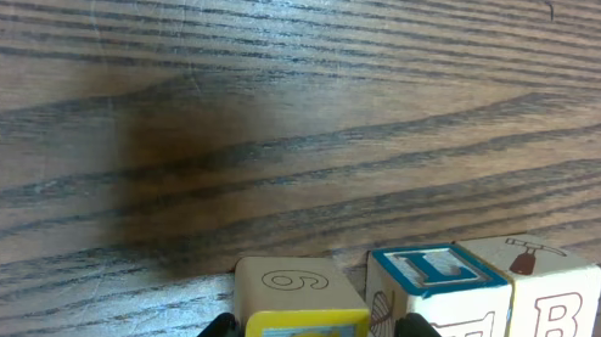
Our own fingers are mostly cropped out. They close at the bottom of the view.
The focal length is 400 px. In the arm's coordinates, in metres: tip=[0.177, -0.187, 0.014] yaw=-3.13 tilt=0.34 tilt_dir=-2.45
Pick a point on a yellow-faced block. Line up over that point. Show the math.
Yellow-faced block: at (301, 308)
Where the gripper would land: (310, 335)
Error right in the image ≈ -0.003 m
Error up in the image ≈ 0.009 m
Image right, in the arm's axes = (cos(yaw), sin(yaw)) = (cos(-3.13), sin(-3.13)) = (-1.000, -0.012)
Image up, in the arm's axes = (-sin(yaw), cos(yaw)) = (0.012, -1.000)
Move = error right × image right + error up × image up = -0.003 × (-1.000, -0.012) + 0.009 × (0.012, -1.000) = (0.003, -0.009) m
Goal = tip + move = (0.177, -0.187) + (0.003, -0.009) = (0.180, -0.196) m
Length of the move = √(0.003² + (-0.009)²) = 0.009 m
Lined up already (within 0.02 m)? 0.009 < 0.02, so yes
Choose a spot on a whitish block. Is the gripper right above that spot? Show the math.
Whitish block: at (557, 280)
Where the gripper would land: (310, 335)
Error right in the image ≈ 0.069 m
Error up in the image ≈ 0.008 m
Image right, in the arm's axes = (cos(yaw), sin(yaw)) = (cos(-3.13), sin(-3.13)) = (-1.000, -0.012)
Image up, in the arm's axes = (-sin(yaw), cos(yaw)) = (0.012, -1.000)
Move = error right × image right + error up × image up = 0.069 × (-1.000, -0.012) + 0.008 × (0.012, -1.000) = (-0.069, -0.009) m
Goal = tip + move = (0.177, -0.187) + (-0.069, -0.009) = (0.108, -0.196) m
Length of the move = √((-0.069)² + (-0.009)²) = 0.070 m
Lined up (within 0.02 m)? 0.070 ≥ 0.02, so no
